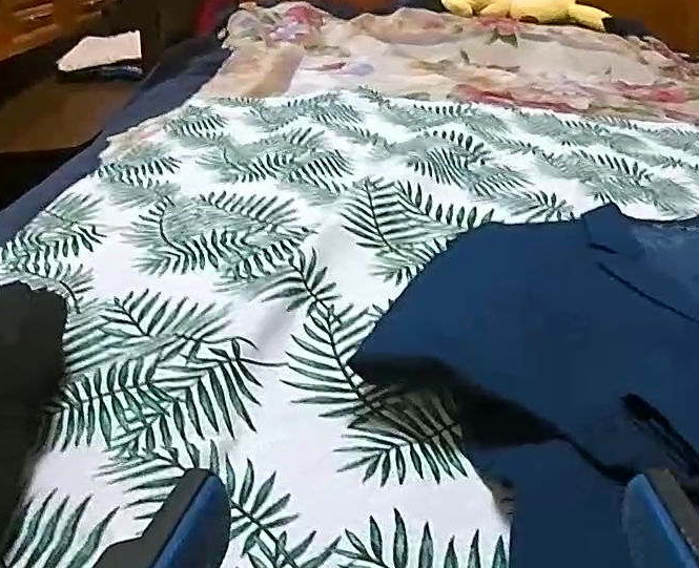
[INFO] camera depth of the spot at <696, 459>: 28.1 cm
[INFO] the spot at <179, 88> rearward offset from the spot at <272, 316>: 66.0 cm
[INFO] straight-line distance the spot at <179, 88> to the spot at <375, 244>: 70.7 cm
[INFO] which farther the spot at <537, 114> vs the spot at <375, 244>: the spot at <537, 114>
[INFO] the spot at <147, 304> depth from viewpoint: 44.0 cm
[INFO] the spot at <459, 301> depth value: 39.9 cm
